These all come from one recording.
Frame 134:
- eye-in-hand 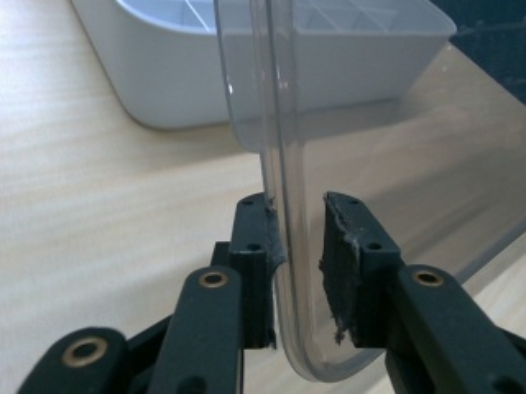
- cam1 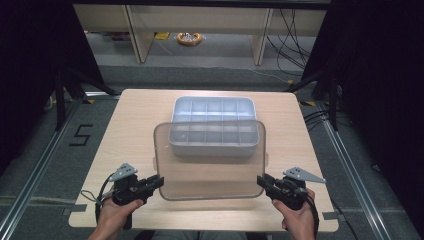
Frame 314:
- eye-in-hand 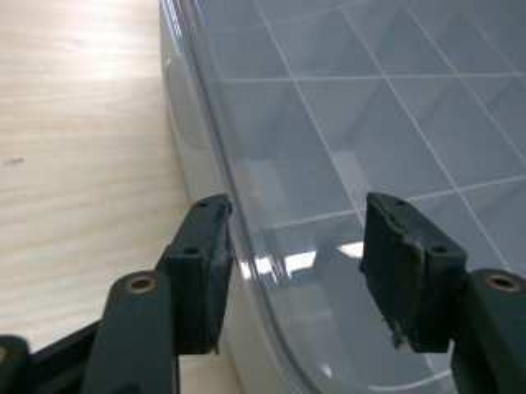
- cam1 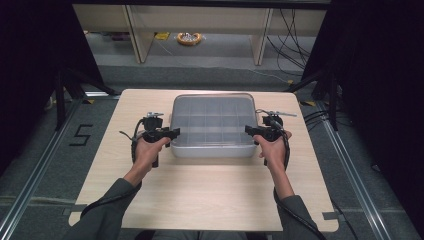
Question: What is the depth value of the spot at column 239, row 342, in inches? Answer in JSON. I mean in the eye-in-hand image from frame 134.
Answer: {"result_in": 2.2}

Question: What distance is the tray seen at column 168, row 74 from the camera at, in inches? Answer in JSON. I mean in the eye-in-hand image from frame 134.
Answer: {"result_in": 8.1}

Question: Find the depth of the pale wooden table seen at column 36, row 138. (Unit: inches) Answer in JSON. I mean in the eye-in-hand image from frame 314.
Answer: {"result_in": 7.8}

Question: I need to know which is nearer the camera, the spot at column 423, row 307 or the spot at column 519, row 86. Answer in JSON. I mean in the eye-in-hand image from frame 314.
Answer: {"result": "spot at column 423, row 307"}

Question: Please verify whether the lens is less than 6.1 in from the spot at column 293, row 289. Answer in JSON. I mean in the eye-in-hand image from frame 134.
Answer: {"result": true}

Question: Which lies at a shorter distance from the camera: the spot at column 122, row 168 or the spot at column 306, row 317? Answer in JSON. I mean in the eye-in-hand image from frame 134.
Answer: {"result": "spot at column 306, row 317"}

